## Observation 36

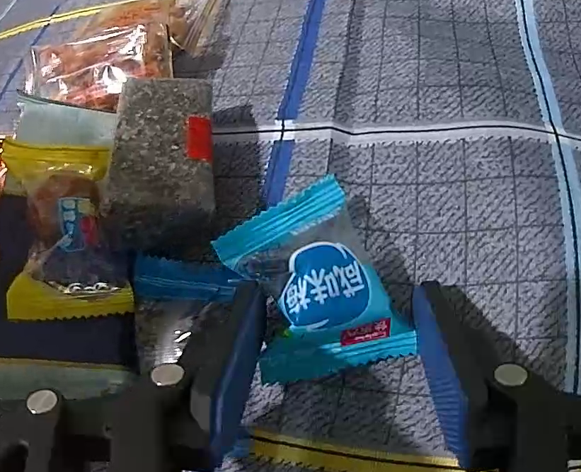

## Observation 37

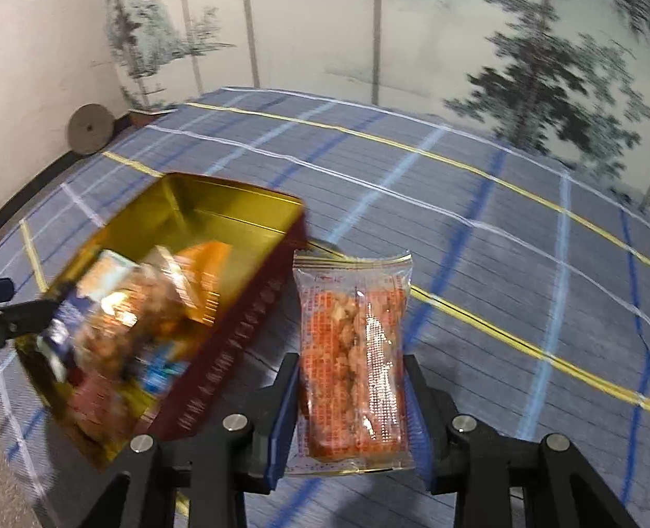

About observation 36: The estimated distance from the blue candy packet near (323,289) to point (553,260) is seventy-five millimetres.
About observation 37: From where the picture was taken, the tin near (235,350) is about one hundred ninety-seven millimetres away.
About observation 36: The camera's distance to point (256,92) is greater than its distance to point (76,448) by one hundred six millimetres.
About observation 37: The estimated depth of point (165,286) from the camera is one hundred ninety-eight millimetres.
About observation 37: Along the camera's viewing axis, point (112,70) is two thousand seventy-three millimetres out.
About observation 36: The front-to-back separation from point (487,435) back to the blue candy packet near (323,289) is forty-six millimetres.
